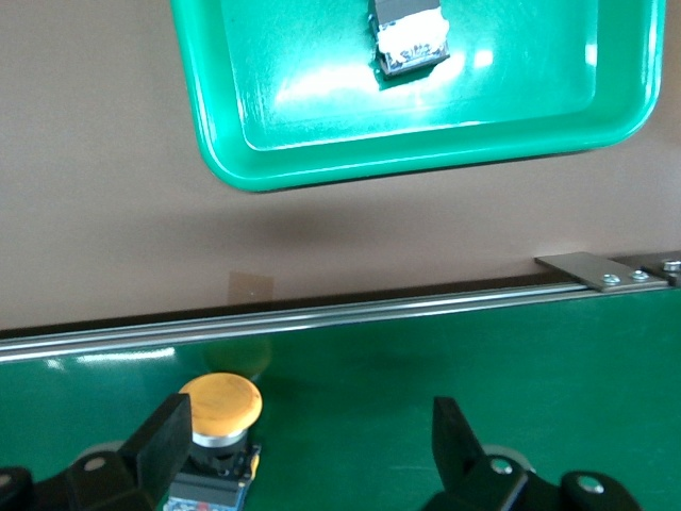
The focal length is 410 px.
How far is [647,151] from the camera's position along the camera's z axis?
0.828 ft

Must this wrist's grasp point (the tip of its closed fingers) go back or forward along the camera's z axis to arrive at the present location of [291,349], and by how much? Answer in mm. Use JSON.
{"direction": "forward", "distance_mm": 40}

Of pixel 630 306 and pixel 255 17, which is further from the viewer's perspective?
pixel 255 17

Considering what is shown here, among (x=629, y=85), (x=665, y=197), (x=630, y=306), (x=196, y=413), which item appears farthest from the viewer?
(x=665, y=197)

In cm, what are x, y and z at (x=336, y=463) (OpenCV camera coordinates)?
(-0.3, 11.1, 22.0)

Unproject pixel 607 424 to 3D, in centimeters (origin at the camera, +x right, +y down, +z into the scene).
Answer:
(14.0, 8.9, 21.6)

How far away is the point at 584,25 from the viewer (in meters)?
0.23

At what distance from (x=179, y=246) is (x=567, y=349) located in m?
0.23

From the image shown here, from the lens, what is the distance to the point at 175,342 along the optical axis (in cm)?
20.4

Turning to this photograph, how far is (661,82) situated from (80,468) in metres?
0.33

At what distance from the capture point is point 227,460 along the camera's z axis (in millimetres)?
183

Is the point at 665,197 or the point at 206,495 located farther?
the point at 665,197

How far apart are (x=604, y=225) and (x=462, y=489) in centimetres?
23.2

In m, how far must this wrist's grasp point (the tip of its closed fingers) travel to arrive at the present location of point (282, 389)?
0.05

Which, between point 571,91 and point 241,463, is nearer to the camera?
point 241,463

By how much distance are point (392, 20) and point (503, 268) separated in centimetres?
16.3

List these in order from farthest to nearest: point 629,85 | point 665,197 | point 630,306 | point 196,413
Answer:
point 665,197 > point 629,85 > point 630,306 > point 196,413

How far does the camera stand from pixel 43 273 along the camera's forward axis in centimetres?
26.9

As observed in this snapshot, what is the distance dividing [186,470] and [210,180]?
16.1 cm

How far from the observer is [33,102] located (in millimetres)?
244

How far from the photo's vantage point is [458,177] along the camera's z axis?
256mm

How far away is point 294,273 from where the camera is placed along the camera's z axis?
0.885ft

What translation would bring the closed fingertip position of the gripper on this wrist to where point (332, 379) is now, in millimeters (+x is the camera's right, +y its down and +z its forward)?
(5, 2, 44)

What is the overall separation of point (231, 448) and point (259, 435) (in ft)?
0.11

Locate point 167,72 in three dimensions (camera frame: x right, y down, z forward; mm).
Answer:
(-103, -108, 240)

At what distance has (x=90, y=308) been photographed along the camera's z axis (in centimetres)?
27.5

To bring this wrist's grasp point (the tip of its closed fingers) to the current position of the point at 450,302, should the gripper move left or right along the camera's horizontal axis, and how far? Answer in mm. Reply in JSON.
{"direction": "right", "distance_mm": 66}
